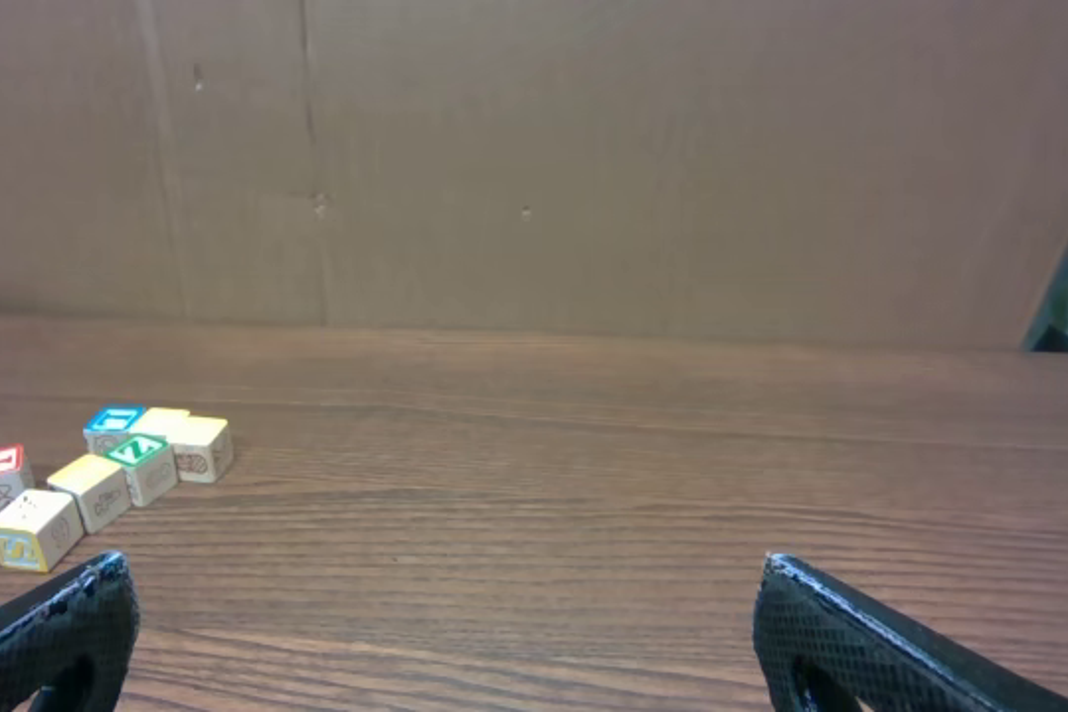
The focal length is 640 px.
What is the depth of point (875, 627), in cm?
7.0
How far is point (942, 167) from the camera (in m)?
0.53
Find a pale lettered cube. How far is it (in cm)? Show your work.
Location: (36, 527)
Opposite edges: (11, 502), (61, 559)
Size in pixels = √((61 - 11)² + (559 - 502)²) = 76 px
Actual size ≈ 4.1 cm
Distance = focal length × actual size / size in pixels = 640 × 4.1 / 76 = 34.5 cm
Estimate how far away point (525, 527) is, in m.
0.38
